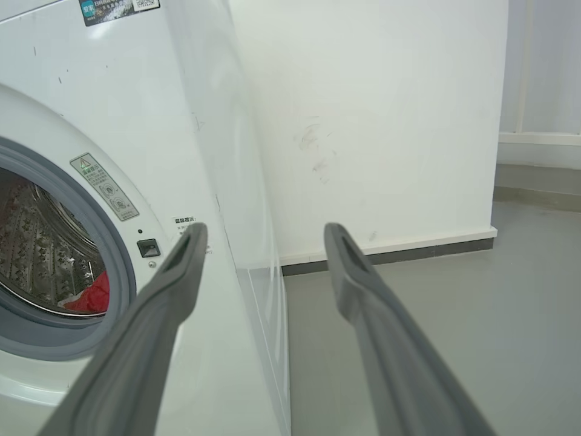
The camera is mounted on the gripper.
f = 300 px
The estimated distance from the white wall at [377, 122] to pixel [431, 80] is seven inches.
Looking through the camera, the white wall at [377, 122] is about thirty-five inches away.
The depth of pixel [520, 98] is fifty-three inches.
Of the two, pixel [431, 80] and pixel [182, 180], the farther is pixel [431, 80].
The camera sees pixel [259, 24] at a depth of thirty-one inches.
Measured from the camera, pixel [309, 166] is thirty-seven inches away.
